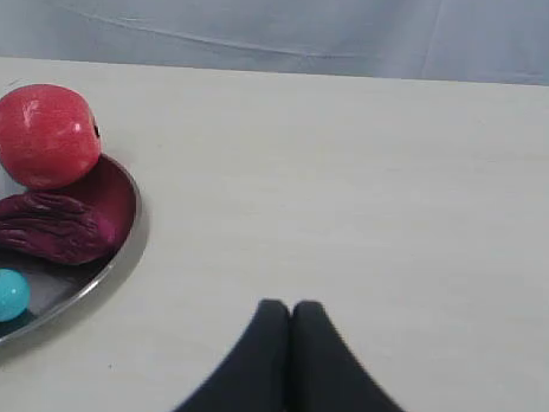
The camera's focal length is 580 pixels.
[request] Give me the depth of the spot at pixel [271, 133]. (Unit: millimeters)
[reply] 576 mm
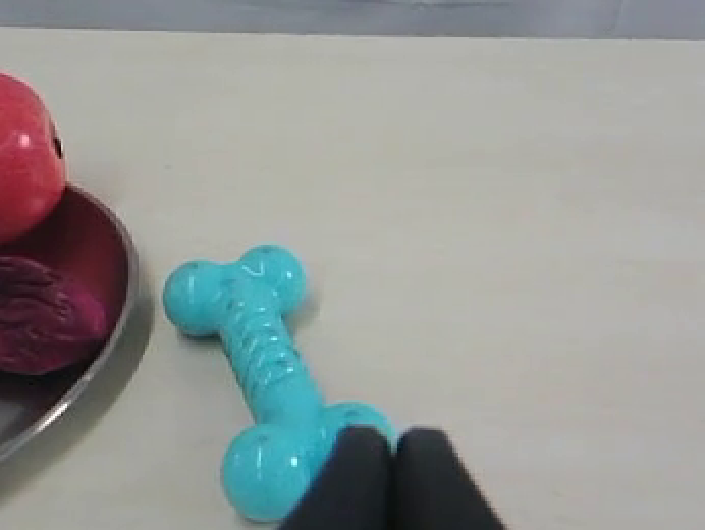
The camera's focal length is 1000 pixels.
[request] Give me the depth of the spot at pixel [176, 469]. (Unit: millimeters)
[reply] 367 mm
